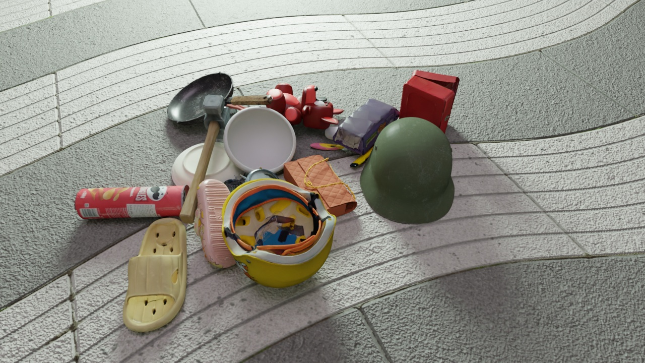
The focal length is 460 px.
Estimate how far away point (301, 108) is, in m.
1.175
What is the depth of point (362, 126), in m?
1.181
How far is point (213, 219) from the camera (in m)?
0.933
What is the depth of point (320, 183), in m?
1.046
